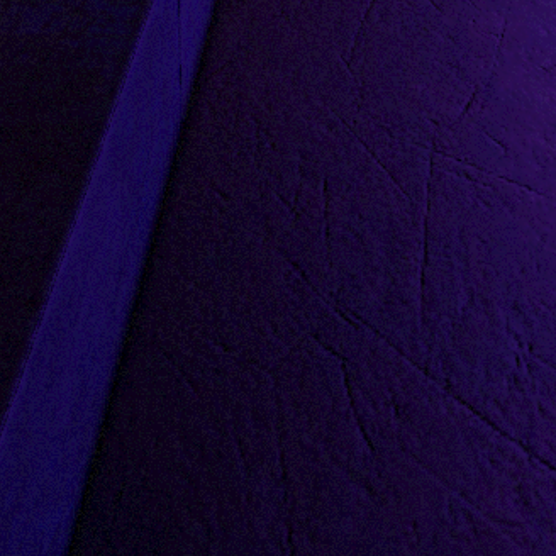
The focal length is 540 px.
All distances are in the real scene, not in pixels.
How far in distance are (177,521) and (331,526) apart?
26.1 inches

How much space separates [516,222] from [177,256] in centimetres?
195

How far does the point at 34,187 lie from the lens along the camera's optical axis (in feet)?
5.14

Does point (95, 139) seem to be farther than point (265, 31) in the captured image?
No

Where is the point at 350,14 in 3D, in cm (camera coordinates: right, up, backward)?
(49, 188, -394)

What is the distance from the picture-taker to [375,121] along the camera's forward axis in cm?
349

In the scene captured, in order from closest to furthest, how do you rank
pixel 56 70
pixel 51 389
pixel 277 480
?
pixel 51 389 < pixel 56 70 < pixel 277 480

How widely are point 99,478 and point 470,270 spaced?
85.8 inches

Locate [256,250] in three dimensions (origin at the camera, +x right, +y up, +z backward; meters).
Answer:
(-0.13, 0.15, -2.95)

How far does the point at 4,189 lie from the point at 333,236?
1872mm

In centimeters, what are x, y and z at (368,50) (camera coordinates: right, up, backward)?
(60, 156, -379)

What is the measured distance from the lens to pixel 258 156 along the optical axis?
3241 mm

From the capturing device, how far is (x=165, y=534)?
225 centimetres

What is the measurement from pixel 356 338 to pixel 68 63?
1.82m

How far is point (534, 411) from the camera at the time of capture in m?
2.76

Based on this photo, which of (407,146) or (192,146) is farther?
(407,146)

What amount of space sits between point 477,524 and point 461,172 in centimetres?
196

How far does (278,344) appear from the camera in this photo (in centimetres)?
271

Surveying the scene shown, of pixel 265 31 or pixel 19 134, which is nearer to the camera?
pixel 19 134

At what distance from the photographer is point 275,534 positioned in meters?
2.32

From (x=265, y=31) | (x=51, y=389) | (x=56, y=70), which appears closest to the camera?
(x=51, y=389)

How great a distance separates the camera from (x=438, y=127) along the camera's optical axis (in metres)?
3.54

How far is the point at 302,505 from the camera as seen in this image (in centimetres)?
239
